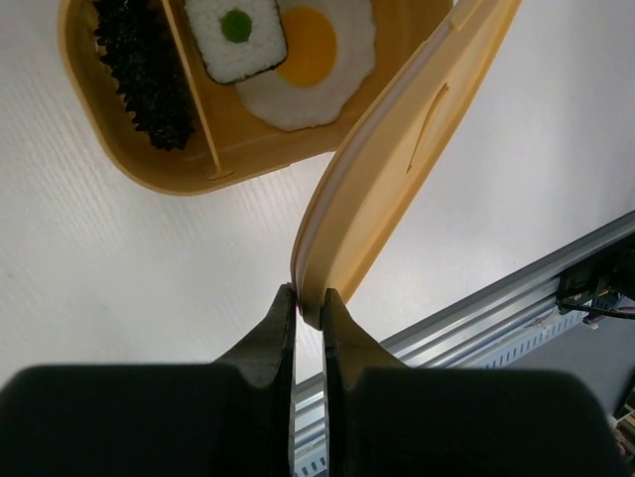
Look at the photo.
Operator: camera to the yellow-orange lunch box near (179, 169) distance pls
Reply in plain English.
Robot: The yellow-orange lunch box near (179, 169) lies at roughly 0.208 meters from the camera.
Operator: what is distance between pixel (82, 212) and the yellow-orange lunch box near (179, 169)
Reply in plain English.
Robot: Measured in 3D, the distance from pixel (82, 212) to the yellow-orange lunch box near (179, 169) is 0.062 meters.
Operator: camera to pixel (612, 152) distance pls
Reply in plain English.
Robot: The z-distance from the camera to pixel (612, 152) is 0.390 meters.
Operator: For this photo, is the lid near (408, 149) or the fried egg near (308, 60) closer to the camera? Reply in plain English.
Robot: Between the lid near (408, 149) and the fried egg near (308, 60), the lens is nearest to the lid.
Operator: What depth would a depth sensor at the camera report for pixel (507, 288)? Reply in plain English.
Robot: Pixel (507, 288) is at a depth of 0.423 meters.
Operator: Can you tell how far pixel (49, 126) is from the camera? Reply in plain English.
Robot: The range from the camera to pixel (49, 126) is 0.191 meters.
Operator: Give the depth of pixel (9, 137) relative to the camera. Reply in plain English.
Robot: Relative to the camera, pixel (9, 137) sits at a depth of 0.187 meters.
Operator: Work out which of pixel (82, 212) and pixel (576, 19) is closer to the camera. Reply in plain English.
Robot: Between pixel (82, 212) and pixel (576, 19), the one closer to the camera is pixel (82, 212).
